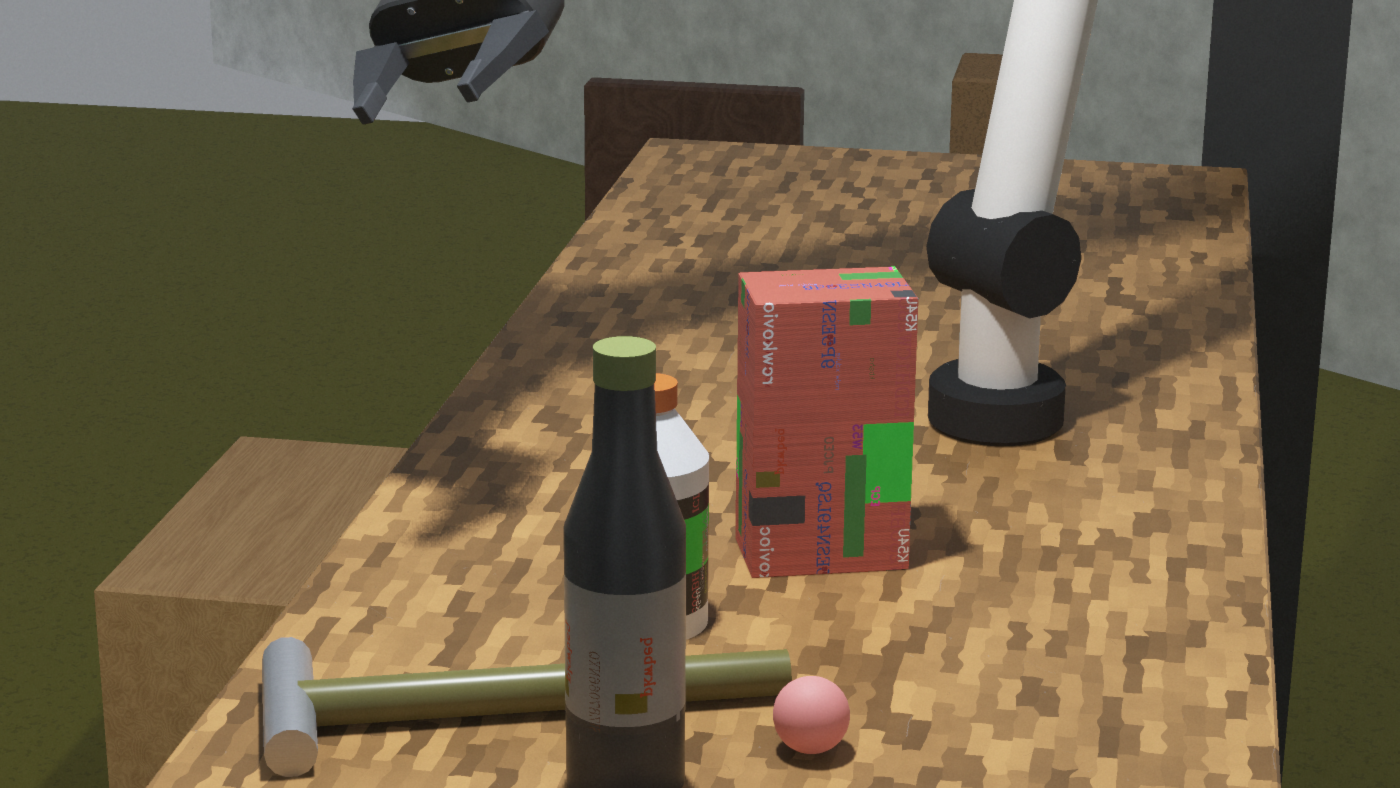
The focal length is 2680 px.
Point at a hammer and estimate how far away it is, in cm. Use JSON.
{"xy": [456, 694], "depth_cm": 140.3}
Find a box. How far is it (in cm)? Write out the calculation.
Location: (825, 420)
Edge pixels: (824, 573), (828, 269)
Apparent size = sqrt((828 - 824)^2 + (573 - 269)^2) = 304 px
Real size ≈ 18.1 cm
Distance from the camera = focal length * real size / apparent size = 2680 * 18.1 / 304 = 159.6 cm
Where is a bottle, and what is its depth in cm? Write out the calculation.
Location: (625, 590)
Edge pixels: (564, 562), (685, 562)
Apparent size = 685 - 564 = 121 px
Real size ≈ 5.9 cm
Distance from the camera = focal length * real size / apparent size = 2680 * 5.9 / 121 = 130.7 cm
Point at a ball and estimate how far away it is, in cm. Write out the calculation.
Location: (811, 714)
Edge pixels: (811, 676), (811, 753)
Apparent size = 753 - 676 = 77 px
Real size ≈ 3.9 cm
Distance from the camera = focal length * real size / apparent size = 2680 * 3.9 / 77 = 135.7 cm
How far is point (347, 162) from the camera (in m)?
5.852
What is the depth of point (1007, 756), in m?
1.381
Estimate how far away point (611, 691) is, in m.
1.307
